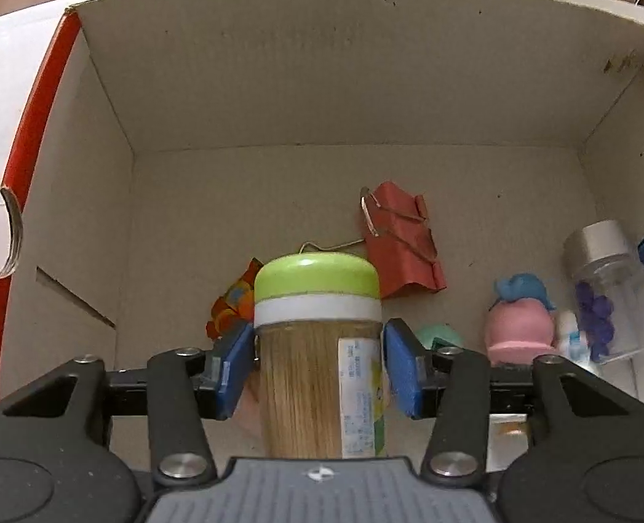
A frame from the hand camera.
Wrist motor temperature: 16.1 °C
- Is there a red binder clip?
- Yes, there is
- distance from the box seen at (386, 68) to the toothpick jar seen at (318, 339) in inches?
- As the crow flies, the box seen at (386, 68) to the toothpick jar seen at (318, 339) is 5.1 inches.
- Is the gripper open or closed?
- Partly open, around a container
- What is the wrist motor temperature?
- 16.1 °C
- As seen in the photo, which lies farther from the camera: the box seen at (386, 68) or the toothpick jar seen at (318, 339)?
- Comparing the box seen at (386, 68) with the toothpick jar seen at (318, 339), the object at greater depth is the box.
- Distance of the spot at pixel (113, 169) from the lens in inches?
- From the viewpoint of this photo, the spot at pixel (113, 169) is 8.0 inches away.
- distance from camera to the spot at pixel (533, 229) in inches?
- The camera sees the spot at pixel (533, 229) at a depth of 9.2 inches.
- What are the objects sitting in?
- A cardboard box
